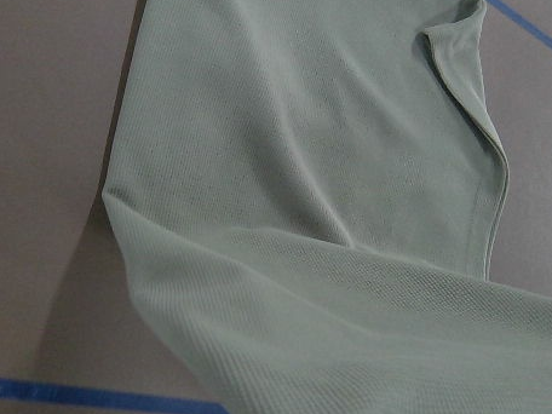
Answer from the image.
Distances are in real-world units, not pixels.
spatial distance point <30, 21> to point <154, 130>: 3.5 inches
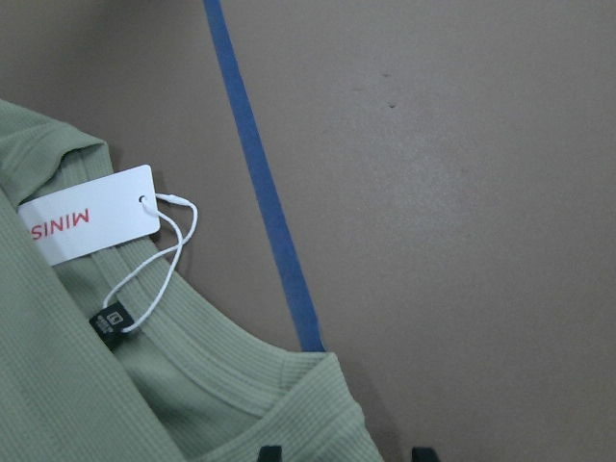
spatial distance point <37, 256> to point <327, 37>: 7.3 inches
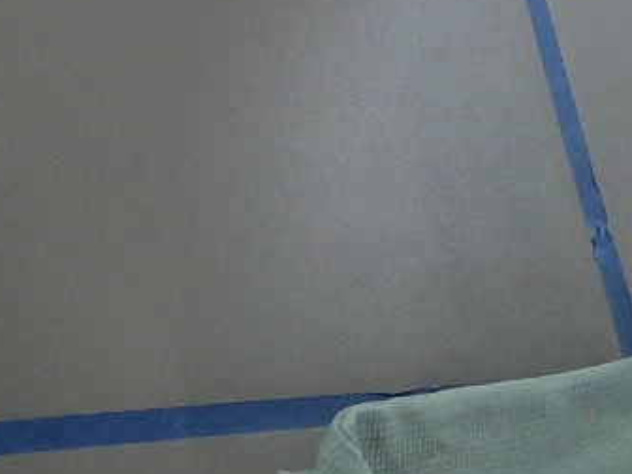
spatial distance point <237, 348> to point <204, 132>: 3.1 inches
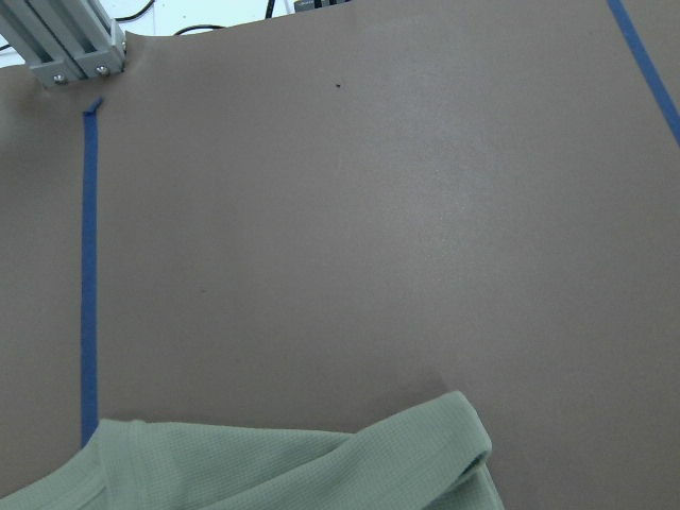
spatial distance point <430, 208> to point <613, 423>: 6.2 inches
